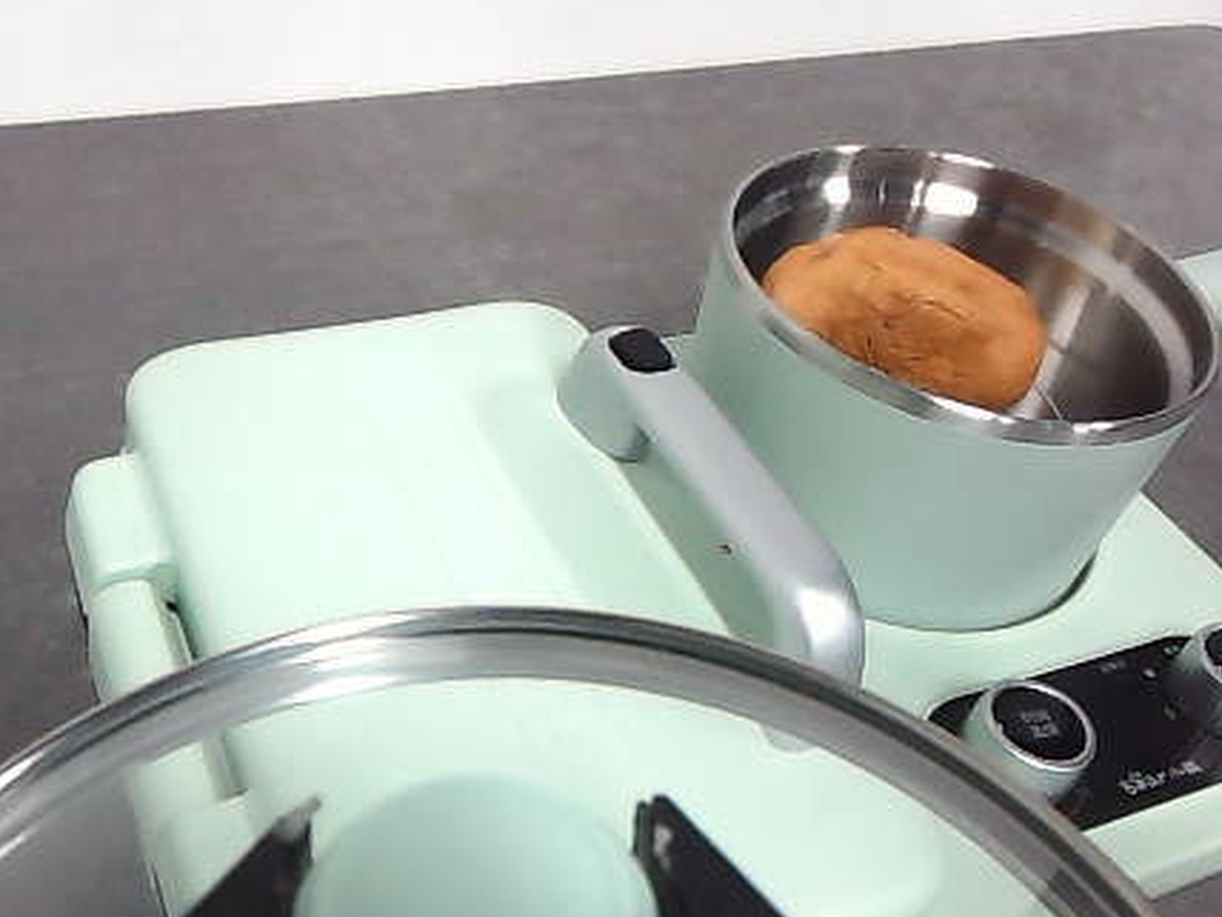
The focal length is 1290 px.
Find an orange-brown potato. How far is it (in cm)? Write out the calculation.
Position in the image: (912, 315)
Edge pixels: (798, 246), (1037, 375)
Apparent size = √((1037 - 798)² + (375 - 246)²) = 272 px
Actual size ≈ 8.6 cm
Distance from the camera = focal length · actual size / apparent size = 1290 · 8.6 / 272 = 40.8 cm
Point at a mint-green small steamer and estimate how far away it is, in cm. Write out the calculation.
Position in the image: (940, 424)
Edge pixels: (698, 316), (1161, 464)
Apparent size = √((1161 - 698)² + (464 - 316)²) = 486 px
Actual size ≈ 14.4 cm
Distance from the camera = focal length · actual size / apparent size = 1290 · 14.4 / 486 = 38.2 cm
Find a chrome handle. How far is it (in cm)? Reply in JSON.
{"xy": [726, 495], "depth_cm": 34.9}
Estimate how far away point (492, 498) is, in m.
0.391
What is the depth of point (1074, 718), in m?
0.370
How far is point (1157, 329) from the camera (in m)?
0.435
